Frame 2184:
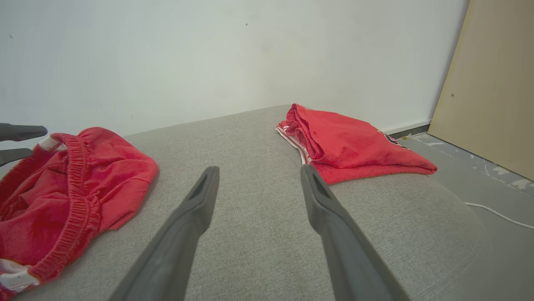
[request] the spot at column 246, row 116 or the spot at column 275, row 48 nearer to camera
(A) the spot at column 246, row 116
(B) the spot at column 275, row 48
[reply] (A)
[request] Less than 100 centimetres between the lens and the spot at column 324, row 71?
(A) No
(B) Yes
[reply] (B)
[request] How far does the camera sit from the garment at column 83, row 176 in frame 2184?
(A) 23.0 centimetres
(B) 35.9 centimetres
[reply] (A)
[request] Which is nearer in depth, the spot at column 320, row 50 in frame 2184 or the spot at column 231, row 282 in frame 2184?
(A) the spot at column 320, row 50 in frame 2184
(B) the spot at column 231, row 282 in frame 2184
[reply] (B)
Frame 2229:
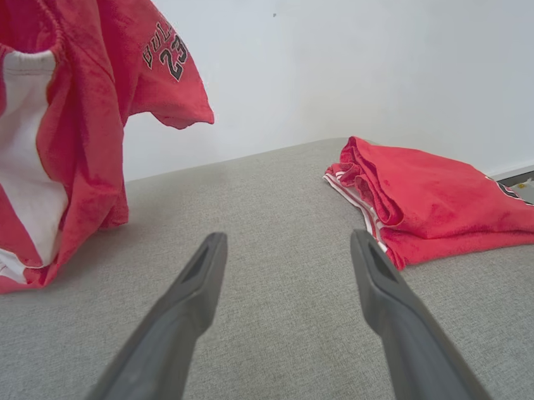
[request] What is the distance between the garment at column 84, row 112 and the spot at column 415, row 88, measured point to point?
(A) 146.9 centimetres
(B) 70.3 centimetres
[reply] (B)
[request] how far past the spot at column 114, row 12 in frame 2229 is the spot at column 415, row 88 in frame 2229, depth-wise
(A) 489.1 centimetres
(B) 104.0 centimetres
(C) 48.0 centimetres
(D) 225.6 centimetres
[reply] (C)
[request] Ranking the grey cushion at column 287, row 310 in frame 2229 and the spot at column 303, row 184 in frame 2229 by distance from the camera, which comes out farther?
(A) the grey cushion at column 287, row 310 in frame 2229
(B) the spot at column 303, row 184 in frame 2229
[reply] (B)
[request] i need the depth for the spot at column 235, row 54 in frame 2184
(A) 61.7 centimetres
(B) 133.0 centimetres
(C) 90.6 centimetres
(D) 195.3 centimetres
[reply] (A)
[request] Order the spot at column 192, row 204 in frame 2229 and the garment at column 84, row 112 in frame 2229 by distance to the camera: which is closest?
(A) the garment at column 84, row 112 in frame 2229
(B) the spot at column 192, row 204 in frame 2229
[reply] (A)
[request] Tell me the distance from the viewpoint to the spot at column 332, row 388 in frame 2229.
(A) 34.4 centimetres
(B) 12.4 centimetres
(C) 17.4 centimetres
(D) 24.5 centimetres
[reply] (C)
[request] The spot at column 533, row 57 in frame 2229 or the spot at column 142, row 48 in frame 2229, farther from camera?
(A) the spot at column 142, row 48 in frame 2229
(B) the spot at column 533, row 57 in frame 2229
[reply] (B)
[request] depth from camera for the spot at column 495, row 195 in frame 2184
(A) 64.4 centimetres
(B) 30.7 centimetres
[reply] (A)
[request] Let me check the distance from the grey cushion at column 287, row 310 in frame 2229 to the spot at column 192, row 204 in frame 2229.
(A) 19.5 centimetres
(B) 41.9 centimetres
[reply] (A)
